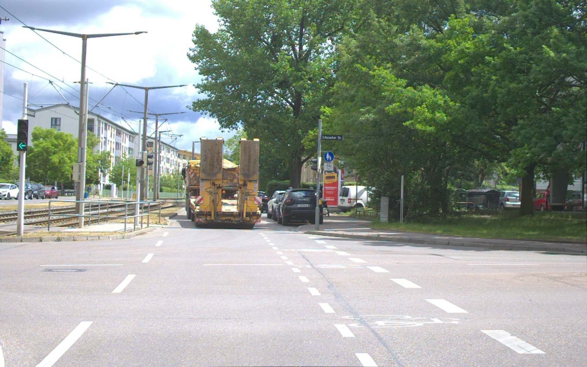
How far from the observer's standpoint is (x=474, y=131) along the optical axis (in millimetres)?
36921

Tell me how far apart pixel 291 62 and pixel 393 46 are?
30355 mm

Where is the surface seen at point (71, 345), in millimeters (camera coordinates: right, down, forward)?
(-2007, 1499, 9562)

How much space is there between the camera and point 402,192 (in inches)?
1697

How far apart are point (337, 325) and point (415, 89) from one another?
1323 inches

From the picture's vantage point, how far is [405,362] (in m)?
8.98

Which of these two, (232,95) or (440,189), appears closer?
(440,189)

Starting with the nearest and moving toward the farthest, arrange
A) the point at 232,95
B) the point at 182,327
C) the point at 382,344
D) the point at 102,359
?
the point at 102,359 < the point at 382,344 < the point at 182,327 < the point at 232,95

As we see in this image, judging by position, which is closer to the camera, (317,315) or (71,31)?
(317,315)

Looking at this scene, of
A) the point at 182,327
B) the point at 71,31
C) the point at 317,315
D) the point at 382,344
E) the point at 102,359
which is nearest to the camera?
the point at 102,359

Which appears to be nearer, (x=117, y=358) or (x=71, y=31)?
(x=117, y=358)

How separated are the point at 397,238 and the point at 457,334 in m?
21.8

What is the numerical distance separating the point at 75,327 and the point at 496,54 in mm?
30424

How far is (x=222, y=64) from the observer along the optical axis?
7782 centimetres

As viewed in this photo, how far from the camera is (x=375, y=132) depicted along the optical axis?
145 ft

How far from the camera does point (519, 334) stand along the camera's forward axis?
10777mm

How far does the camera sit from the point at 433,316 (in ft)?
39.6

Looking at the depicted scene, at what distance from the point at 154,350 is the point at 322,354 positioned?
4.90ft

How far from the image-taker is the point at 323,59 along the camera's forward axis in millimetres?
76400

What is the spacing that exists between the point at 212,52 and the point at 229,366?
72265 mm

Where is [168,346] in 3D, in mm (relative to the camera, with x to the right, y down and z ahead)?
(-1134, 1527, 9684)

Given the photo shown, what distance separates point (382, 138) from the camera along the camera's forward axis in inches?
1685

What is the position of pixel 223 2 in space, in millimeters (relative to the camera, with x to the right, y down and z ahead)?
(-5091, -13180, 78297)
